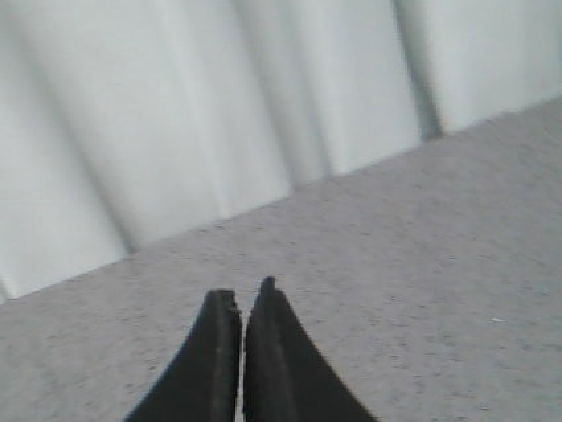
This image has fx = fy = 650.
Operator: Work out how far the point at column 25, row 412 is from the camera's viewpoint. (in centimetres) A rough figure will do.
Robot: 46 cm
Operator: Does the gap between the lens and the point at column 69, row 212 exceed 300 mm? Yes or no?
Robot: yes
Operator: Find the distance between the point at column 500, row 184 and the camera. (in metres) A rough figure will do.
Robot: 0.55 m
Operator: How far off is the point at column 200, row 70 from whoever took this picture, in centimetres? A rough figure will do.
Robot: 48 cm
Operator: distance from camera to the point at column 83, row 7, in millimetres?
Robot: 452 mm
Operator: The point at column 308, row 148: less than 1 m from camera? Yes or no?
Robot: yes
